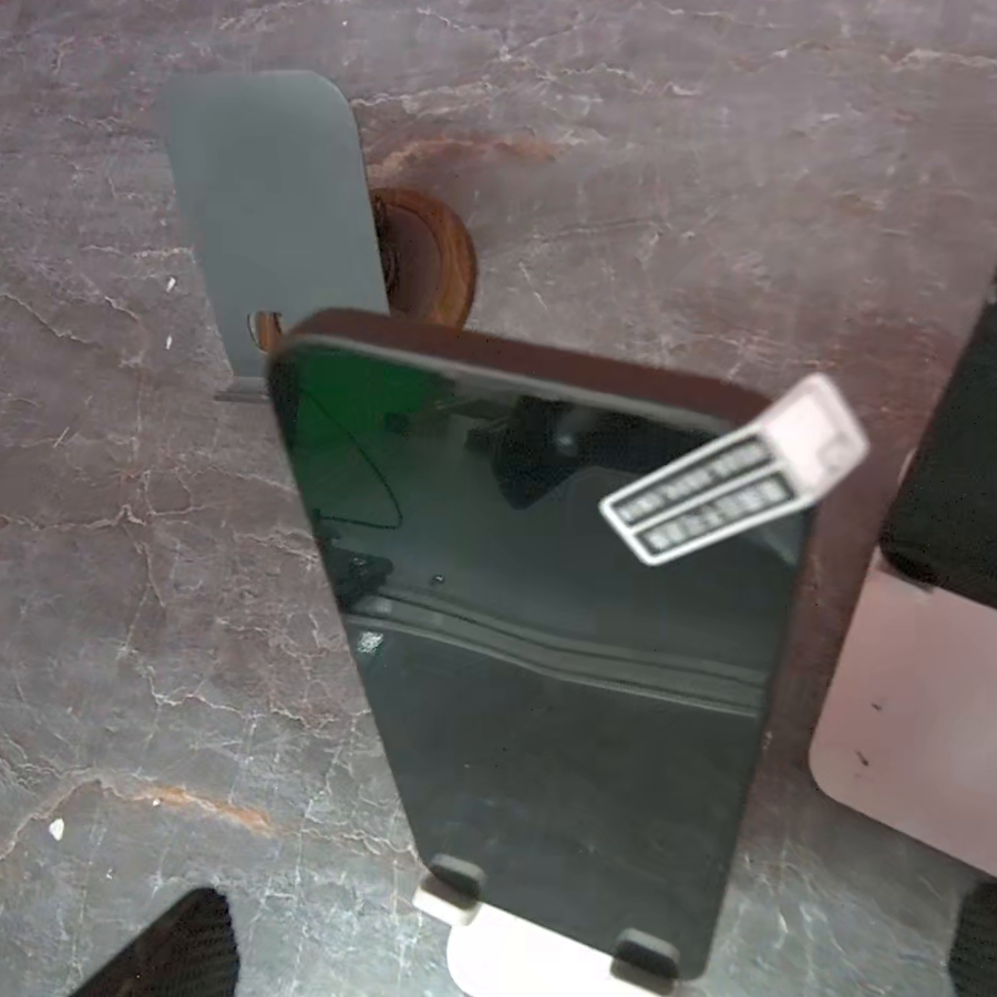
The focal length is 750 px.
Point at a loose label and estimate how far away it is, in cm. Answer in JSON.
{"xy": [729, 472], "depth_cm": 7.8}
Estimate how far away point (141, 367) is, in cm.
32.2
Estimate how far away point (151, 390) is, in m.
0.32
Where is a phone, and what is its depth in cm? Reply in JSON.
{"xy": [546, 646], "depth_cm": 11.0}
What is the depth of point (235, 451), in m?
0.30
